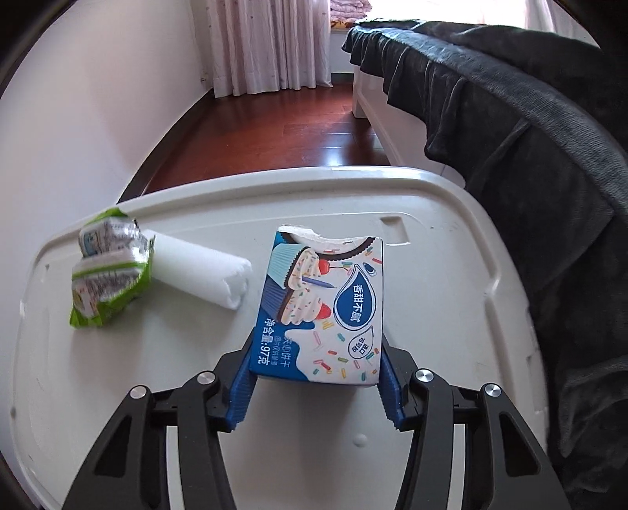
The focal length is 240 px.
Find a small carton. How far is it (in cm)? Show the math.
Position in the image: (321, 307)
Edges: (261, 298), (382, 314)
Apparent size = sqrt((382 - 261)^2 + (314 - 298)^2) = 122 px
Real size ≈ 5.2 cm
Distance = focal length * real size / apparent size = 240 * 5.2 / 122 = 10.2 cm
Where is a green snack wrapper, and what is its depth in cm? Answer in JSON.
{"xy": [112, 277], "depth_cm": 11.7}
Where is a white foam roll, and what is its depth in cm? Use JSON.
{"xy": [216, 277], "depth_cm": 14.4}
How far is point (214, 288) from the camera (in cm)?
14.4
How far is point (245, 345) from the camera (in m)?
0.098
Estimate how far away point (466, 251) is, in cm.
17.3
